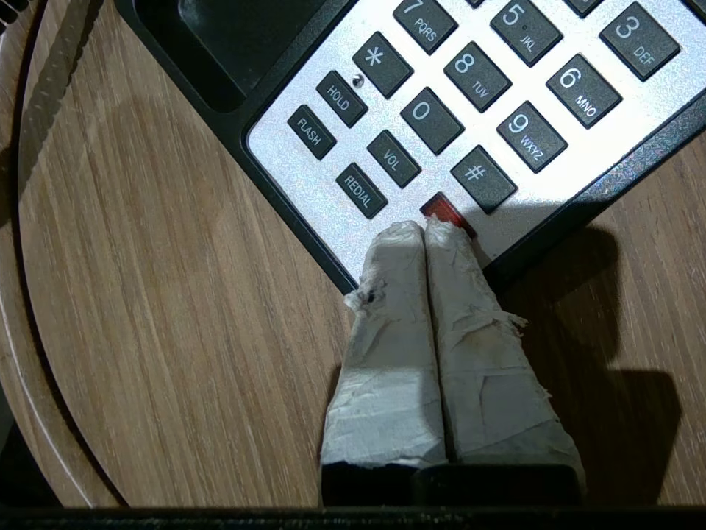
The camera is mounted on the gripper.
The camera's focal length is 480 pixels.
**Question:** Depth reading at the grey keys at (x=479, y=73)? Report lengths in centimeters. Number only.
**Answer:** 11.7

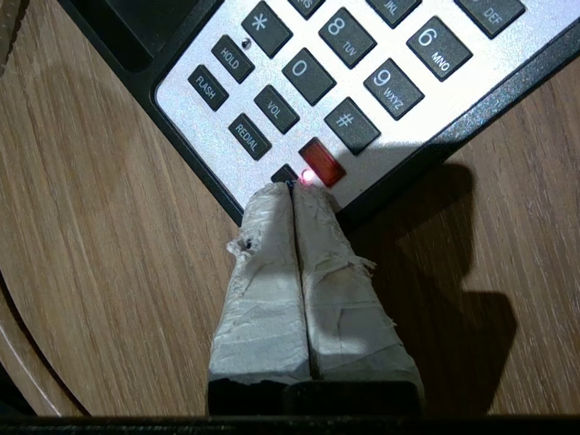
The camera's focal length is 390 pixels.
**Question:** Depth reading at the point at (x=346, y=273)? Report lengths in centimeters. Number only.
**Answer:** 8.9

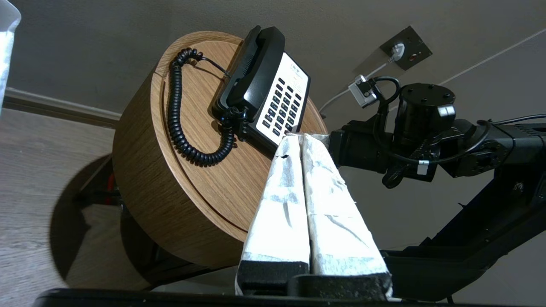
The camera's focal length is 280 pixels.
**Question:** Depth reading at the keys at (x=281, y=107)? Report lengths in centimeters. Number only.
**Answer:** 48.0

